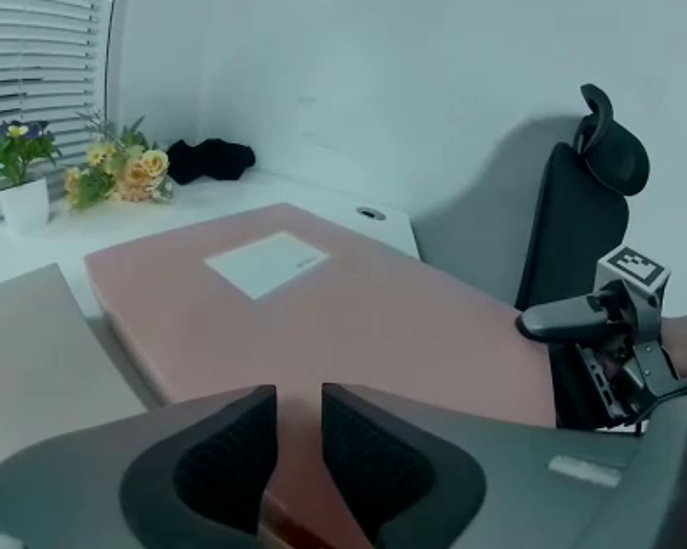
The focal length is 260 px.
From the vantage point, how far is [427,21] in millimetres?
424

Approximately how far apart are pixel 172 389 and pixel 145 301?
2.18 inches

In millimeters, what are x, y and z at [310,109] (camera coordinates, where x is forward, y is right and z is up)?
(557, -70, 395)

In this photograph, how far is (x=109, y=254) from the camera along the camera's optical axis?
13.7 centimetres

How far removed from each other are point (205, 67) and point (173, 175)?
0.33 meters

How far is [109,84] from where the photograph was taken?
0.29m

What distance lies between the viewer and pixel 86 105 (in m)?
0.29

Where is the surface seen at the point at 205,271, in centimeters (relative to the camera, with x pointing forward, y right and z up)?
(15.4, -8.8, 0.1)

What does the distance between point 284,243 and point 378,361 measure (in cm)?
11.8

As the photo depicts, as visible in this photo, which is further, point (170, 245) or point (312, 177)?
point (312, 177)

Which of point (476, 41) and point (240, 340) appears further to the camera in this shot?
point (476, 41)

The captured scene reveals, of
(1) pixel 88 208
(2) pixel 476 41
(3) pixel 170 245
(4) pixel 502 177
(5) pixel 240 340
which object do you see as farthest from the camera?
(4) pixel 502 177

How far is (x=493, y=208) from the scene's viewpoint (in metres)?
0.61

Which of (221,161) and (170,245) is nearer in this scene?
(170,245)

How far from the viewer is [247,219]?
227mm

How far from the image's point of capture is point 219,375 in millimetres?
118

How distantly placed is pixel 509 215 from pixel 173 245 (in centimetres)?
71.4

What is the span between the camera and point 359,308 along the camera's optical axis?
0.566 ft

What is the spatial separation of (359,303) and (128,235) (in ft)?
1.01

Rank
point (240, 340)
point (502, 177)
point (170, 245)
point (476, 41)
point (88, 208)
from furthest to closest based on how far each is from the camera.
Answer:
point (502, 177), point (476, 41), point (88, 208), point (170, 245), point (240, 340)

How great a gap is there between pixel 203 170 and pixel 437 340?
22.84 inches

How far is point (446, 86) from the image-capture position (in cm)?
49.4

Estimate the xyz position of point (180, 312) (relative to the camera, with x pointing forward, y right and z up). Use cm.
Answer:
(13.1, -9.0, -2.3)
